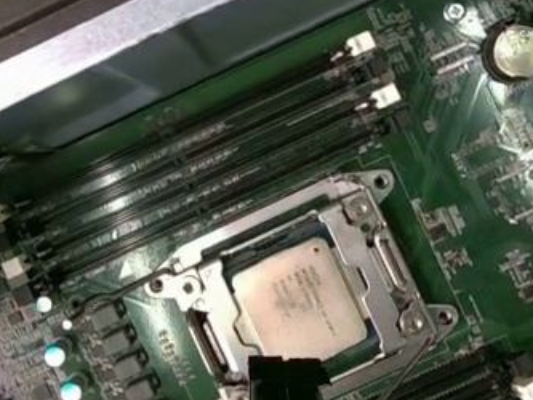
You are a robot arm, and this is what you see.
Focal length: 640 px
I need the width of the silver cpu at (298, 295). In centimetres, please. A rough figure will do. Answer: I'd put it at 4 cm.
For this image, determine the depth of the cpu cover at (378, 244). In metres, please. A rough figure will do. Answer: About 0.23 m from the camera.
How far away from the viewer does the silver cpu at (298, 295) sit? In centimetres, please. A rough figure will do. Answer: That's 23 cm.
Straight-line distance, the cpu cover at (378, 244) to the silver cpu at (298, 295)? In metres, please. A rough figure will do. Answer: Around 0.03 m.
